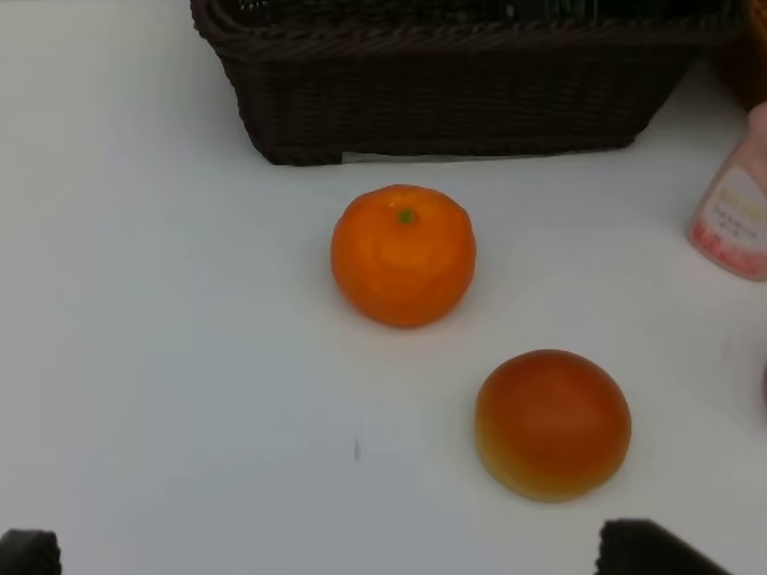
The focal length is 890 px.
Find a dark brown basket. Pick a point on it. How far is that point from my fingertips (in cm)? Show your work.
Where the fingertips would meet: pixel (327, 553), depth ≈ 12.4 cm
Dark brown basket: pixel (394, 65), depth ≈ 44.1 cm
Ahead = object depth − fingertip depth = 44.1 − 12.4 = 31.7 cm
Right of the fingertips ≈ 4.1 cm
Down from the fingertips ≈ -16.3 cm
Straight-line distance = √(ahead² + right² + down²) = √(31.7² + 4.1² + (-16.3)²) = 35.9 cm
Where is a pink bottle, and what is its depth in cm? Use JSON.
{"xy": [729, 223], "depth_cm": 44.0}
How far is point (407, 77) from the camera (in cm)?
44.9
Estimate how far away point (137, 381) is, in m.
0.413
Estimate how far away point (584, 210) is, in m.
0.486
